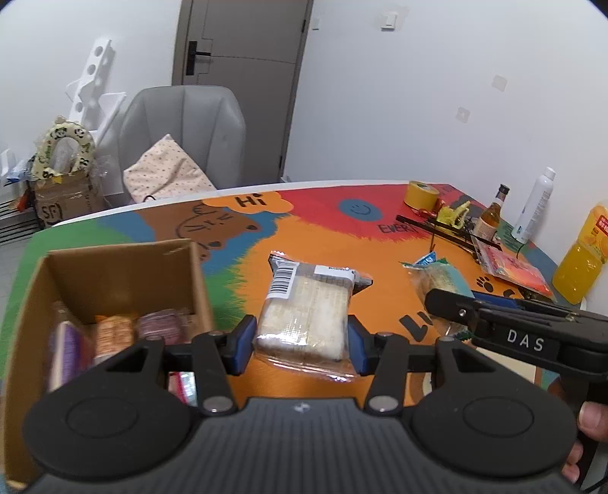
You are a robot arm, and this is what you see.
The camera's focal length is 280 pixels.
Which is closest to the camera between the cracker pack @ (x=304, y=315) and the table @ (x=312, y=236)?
cracker pack
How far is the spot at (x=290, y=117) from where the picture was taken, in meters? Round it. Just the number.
1.95
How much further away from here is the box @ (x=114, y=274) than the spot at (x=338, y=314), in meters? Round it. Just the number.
0.08
